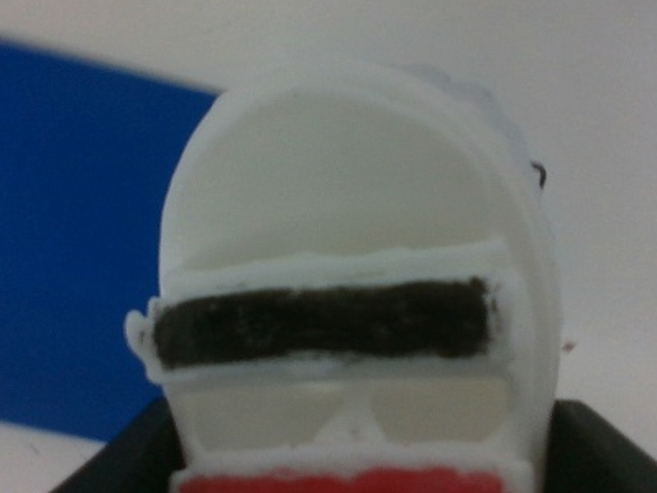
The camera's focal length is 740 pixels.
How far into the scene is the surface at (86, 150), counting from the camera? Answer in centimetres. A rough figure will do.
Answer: 18 cm
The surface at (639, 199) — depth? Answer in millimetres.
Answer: 194 mm
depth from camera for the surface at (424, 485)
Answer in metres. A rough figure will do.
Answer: 0.08 m
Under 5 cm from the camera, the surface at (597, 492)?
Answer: no
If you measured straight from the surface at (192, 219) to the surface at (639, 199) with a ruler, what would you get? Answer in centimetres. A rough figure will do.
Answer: 14 cm
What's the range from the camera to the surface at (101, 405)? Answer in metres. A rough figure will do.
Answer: 0.19 m
